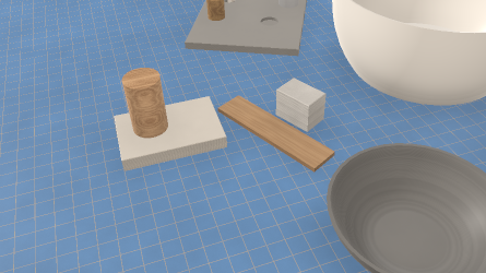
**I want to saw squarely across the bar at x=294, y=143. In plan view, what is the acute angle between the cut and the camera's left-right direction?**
43°

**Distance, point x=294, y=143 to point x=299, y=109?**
3.7 centimeters

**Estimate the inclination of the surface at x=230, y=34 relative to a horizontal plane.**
0°

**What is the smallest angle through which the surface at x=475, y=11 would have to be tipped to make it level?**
68°

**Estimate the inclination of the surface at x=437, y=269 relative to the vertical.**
84°

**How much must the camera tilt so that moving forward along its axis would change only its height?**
48°

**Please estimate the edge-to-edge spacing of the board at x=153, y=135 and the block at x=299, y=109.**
6.6 centimeters

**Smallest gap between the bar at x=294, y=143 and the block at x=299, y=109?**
0.7 centimeters

